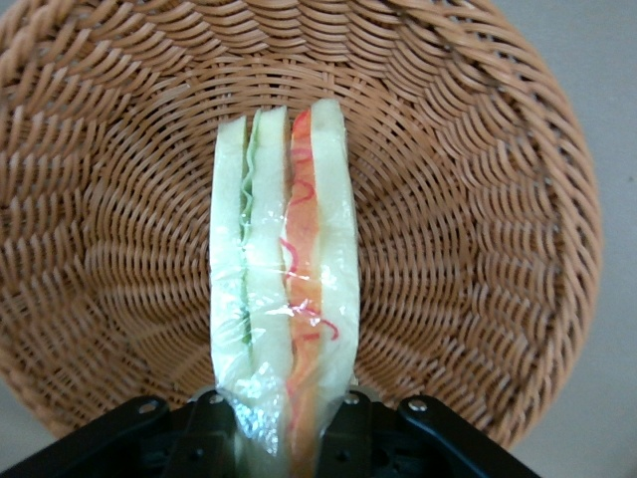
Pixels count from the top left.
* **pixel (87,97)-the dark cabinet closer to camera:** not in the image
* **distance camera to pixel (369,304):** 22 cm
